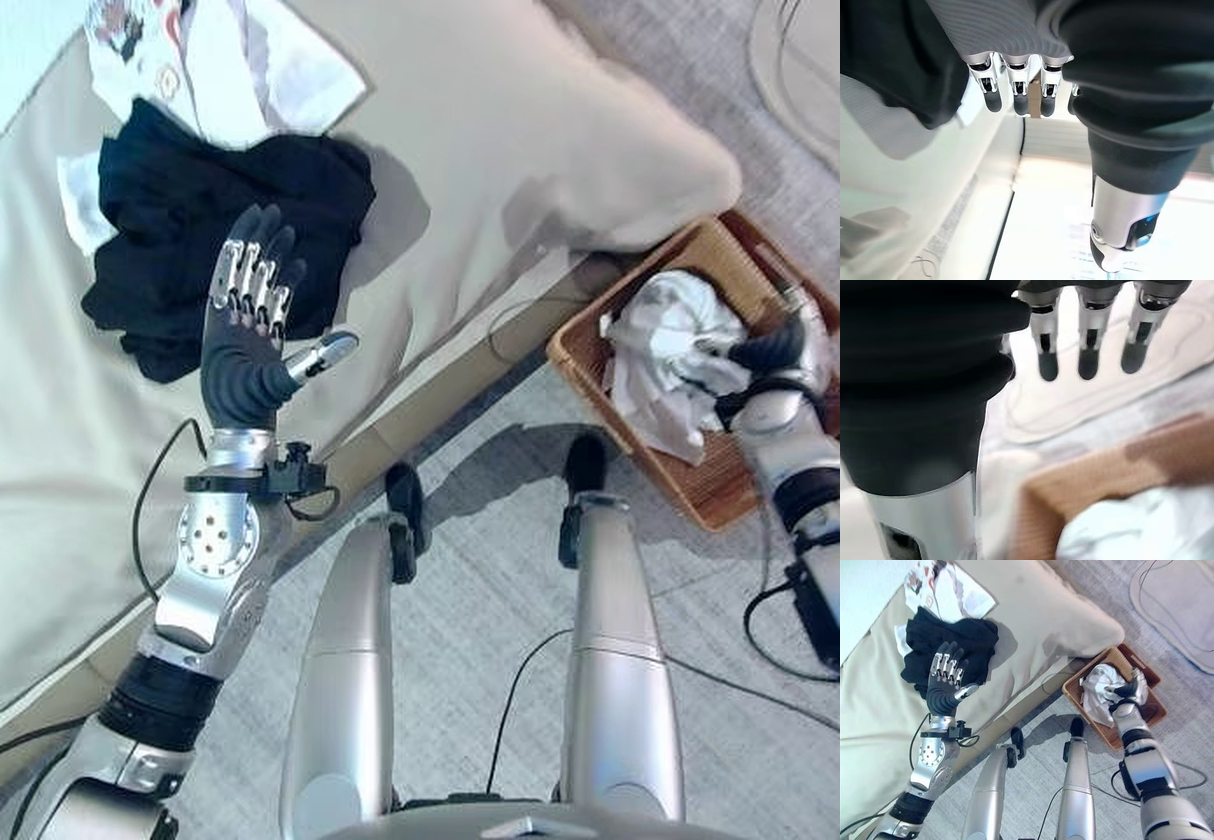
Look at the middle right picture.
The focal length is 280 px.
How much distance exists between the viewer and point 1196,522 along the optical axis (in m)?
0.256

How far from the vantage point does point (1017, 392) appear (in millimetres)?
1007

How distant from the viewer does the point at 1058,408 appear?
82.9 cm

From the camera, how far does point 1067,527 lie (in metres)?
0.316

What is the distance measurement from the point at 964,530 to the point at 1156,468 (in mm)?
301

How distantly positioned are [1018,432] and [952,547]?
29.30 inches

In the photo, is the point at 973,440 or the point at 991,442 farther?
the point at 991,442

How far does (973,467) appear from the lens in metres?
0.074

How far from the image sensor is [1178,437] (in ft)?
1.009

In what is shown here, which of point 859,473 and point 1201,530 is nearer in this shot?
point 859,473

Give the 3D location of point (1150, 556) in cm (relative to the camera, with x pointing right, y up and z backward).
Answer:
(12.1, -13.3, -25.2)

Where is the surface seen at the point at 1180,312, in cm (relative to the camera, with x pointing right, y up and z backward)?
(49.4, 34.5, -89.3)

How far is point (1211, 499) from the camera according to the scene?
0.273 metres

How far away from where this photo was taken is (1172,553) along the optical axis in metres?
0.244

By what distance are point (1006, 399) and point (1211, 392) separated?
2.057ft

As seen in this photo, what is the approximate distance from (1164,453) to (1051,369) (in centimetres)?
22.4

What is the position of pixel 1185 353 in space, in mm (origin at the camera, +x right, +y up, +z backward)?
(428, 179, -738)

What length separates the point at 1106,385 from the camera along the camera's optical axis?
800mm

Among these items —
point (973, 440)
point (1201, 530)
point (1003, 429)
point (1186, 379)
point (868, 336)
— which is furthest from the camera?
point (1003, 429)

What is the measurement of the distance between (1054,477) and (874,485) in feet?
0.988

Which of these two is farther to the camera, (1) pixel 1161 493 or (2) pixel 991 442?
(2) pixel 991 442

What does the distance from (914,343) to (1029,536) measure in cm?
29.1

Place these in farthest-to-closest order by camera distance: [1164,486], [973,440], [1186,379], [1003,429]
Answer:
[1003,429], [1186,379], [1164,486], [973,440]
